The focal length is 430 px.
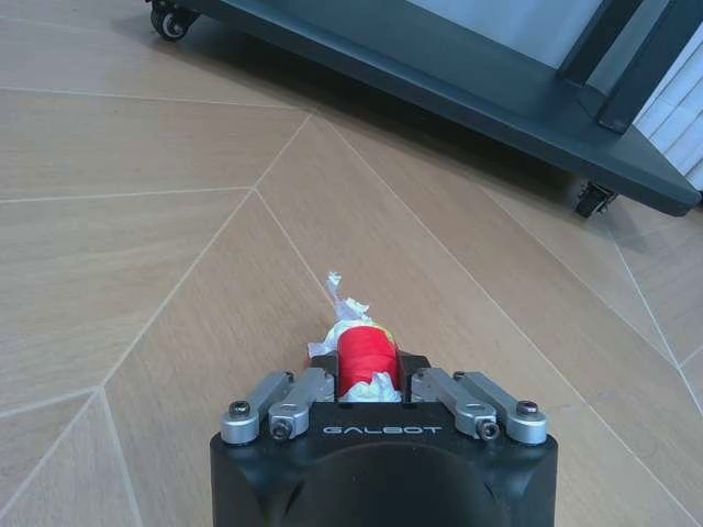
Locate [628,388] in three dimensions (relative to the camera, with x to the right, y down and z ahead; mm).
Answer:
(219, 94, 330)

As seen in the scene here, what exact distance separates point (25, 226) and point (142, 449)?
153 millimetres

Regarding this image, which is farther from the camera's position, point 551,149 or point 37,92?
point 551,149

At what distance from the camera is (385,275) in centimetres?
32.7

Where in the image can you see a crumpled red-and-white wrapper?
[361, 354]

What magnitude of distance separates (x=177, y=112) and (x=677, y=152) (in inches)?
30.29

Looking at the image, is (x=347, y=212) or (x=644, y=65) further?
(x=644, y=65)

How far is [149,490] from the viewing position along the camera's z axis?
0.18 metres

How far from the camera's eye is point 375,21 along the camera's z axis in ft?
1.77

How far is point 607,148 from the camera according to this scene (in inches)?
18.93

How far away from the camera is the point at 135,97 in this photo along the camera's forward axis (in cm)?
38.4

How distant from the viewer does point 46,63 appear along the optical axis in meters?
0.37

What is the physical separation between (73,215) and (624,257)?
0.55 m

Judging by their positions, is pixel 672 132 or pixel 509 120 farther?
pixel 672 132

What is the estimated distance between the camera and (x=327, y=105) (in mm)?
513

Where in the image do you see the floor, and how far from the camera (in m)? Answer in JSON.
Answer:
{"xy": [164, 254], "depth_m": 0.268}

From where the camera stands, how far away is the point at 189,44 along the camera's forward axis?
1.657 feet

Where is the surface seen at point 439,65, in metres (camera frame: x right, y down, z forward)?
(0.108, -0.234, 0.495)

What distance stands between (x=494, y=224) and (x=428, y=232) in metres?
0.10
